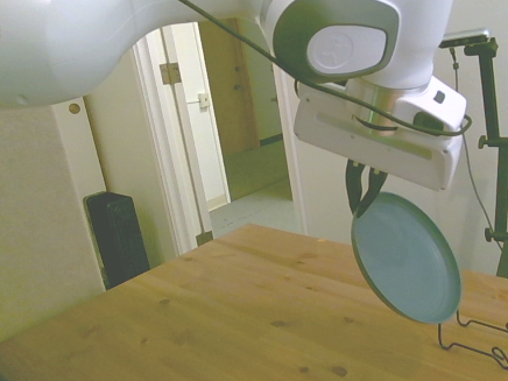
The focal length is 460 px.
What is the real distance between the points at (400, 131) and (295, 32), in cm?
18.0
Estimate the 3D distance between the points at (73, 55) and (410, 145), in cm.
33.6
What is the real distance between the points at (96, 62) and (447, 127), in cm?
32.1
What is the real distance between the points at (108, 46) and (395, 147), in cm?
30.5
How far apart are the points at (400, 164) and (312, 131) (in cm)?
11.3
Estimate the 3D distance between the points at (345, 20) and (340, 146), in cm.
20.4
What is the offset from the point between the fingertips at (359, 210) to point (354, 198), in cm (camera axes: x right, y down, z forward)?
-0.8, -1.7, -2.4
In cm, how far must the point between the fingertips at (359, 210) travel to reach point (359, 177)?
6.7
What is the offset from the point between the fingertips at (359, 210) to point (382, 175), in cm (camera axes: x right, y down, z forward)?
2.2, -4.8, -6.8
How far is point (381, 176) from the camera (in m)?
0.557
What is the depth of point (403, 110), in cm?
45.8
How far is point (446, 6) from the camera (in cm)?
40.6
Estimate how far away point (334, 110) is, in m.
0.521
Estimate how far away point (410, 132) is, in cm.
48.1
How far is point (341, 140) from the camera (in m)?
0.542
